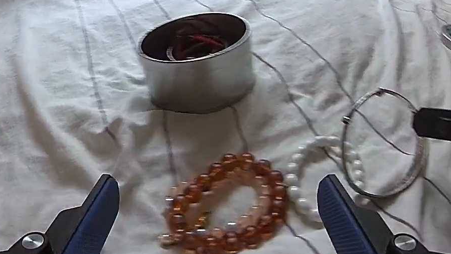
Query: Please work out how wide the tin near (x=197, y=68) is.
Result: 0.089 metres
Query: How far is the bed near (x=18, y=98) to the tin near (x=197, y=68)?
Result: 0.163 metres
